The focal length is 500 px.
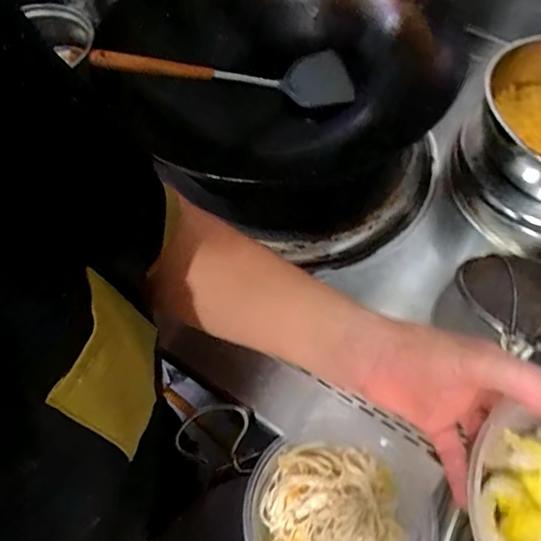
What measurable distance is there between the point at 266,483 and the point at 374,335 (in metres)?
0.179

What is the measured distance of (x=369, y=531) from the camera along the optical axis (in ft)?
1.300

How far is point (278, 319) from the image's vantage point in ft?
1.162

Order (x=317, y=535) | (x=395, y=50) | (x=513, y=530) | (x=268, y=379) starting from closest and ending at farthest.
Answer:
(x=513, y=530) → (x=317, y=535) → (x=268, y=379) → (x=395, y=50)

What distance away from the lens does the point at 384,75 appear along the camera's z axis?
0.760 m

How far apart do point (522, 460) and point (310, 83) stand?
0.556m

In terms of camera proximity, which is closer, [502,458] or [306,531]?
[502,458]

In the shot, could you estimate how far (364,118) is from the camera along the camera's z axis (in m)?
0.648

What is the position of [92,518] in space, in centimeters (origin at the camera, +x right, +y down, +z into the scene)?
(-16.4, 22.9, 46.2)

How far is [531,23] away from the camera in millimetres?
821

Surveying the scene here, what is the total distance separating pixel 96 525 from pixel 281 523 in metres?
0.181

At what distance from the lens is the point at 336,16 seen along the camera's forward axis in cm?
77.4

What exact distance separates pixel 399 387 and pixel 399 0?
23.06 inches

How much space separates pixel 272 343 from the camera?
36.3 cm

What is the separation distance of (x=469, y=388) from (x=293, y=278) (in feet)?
0.445

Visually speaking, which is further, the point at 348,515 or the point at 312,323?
the point at 348,515

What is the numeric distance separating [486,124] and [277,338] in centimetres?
48.1

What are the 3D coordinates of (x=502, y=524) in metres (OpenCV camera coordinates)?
(0.132, 0.145, 0.285)

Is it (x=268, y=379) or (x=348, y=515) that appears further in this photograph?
(x=268, y=379)

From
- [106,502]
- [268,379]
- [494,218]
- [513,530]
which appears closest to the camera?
[513,530]

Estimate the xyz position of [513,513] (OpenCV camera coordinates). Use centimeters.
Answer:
(13.8, 13.8, 28.6)

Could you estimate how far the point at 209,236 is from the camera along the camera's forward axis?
0.390 m

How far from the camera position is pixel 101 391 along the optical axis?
0.883 feet
